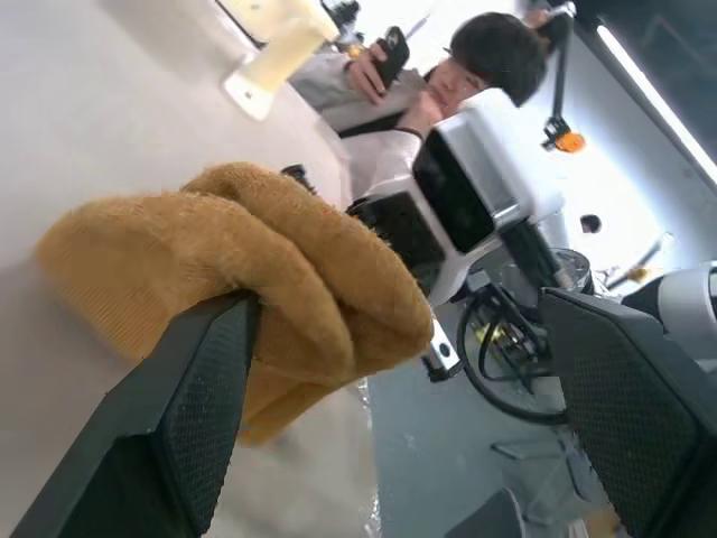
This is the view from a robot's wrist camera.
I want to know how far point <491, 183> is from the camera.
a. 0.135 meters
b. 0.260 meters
a
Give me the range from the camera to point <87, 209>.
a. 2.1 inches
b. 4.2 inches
b
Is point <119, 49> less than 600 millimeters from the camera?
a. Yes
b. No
a
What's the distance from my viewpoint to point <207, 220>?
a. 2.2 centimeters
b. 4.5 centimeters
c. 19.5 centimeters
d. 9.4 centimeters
d
